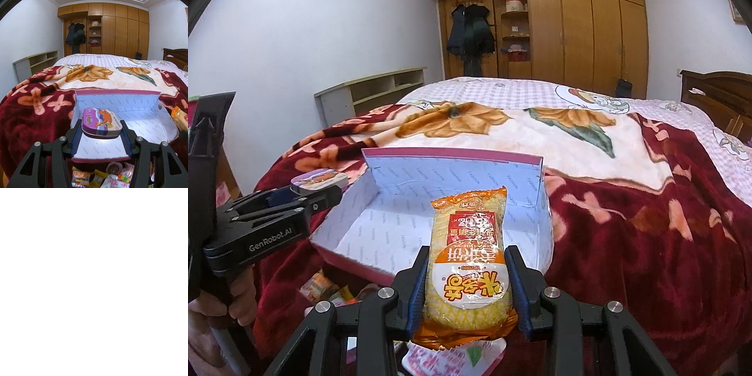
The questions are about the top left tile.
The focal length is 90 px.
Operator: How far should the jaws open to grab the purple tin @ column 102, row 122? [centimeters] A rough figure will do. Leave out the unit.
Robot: 5
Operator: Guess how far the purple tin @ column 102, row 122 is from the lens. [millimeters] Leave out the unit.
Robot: 101
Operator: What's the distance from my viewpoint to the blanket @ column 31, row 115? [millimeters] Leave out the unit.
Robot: 241
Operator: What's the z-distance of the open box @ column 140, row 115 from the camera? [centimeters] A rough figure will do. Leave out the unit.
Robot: 28
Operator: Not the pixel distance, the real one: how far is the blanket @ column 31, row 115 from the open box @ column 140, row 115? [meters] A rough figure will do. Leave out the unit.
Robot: 0.38
